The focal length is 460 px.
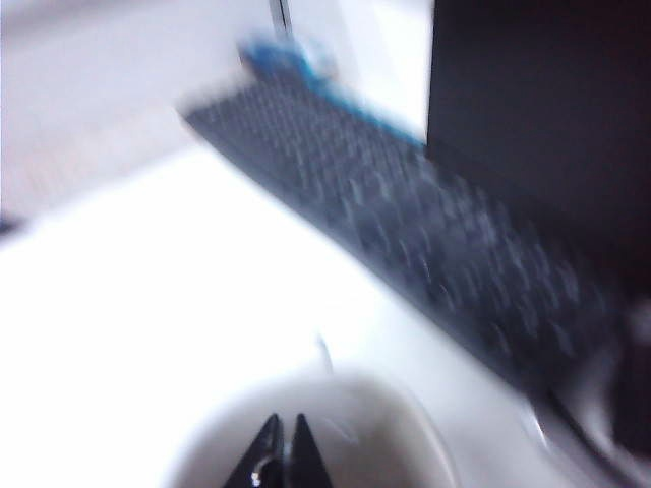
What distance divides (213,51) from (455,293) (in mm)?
541

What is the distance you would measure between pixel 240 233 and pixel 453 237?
0.168 meters

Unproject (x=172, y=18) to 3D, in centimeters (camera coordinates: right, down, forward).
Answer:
(-20.6, -29.0, 60.2)

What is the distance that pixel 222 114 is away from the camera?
468 mm

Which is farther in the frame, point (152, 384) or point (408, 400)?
point (152, 384)

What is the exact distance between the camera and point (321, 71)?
63.1cm

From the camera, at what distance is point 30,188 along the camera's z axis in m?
0.521

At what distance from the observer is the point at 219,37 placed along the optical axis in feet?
2.141

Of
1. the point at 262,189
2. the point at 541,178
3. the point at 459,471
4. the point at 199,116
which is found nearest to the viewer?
the point at 541,178

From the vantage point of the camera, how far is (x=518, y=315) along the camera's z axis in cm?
26.5

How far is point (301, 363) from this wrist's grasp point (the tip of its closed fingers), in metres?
0.196

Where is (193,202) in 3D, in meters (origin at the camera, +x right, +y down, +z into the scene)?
(-0.122, -0.035, 0.409)

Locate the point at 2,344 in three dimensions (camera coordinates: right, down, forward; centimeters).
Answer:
(-23.0, 7.1, 32.4)

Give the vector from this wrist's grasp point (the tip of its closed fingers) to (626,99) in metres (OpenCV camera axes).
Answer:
(0.114, -0.088, 0.070)

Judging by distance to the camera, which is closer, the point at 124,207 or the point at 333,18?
the point at 124,207

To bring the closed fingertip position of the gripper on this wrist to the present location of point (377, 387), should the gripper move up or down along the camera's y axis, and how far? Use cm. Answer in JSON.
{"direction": "down", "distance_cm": 4.8}

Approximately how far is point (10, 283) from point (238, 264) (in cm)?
18.2

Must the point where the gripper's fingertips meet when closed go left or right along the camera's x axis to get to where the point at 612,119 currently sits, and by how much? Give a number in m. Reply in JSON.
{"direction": "right", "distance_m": 0.114}

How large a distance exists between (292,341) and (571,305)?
0.169 m

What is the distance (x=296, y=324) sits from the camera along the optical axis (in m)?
0.309

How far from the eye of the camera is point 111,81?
1.959 feet

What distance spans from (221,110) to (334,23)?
0.751ft

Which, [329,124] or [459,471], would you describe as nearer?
[459,471]

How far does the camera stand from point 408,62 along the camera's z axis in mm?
516

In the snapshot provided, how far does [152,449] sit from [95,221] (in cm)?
22.5

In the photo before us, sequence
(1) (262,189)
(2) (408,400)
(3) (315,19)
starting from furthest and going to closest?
(3) (315,19)
(1) (262,189)
(2) (408,400)

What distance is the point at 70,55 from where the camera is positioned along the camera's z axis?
1.818 feet
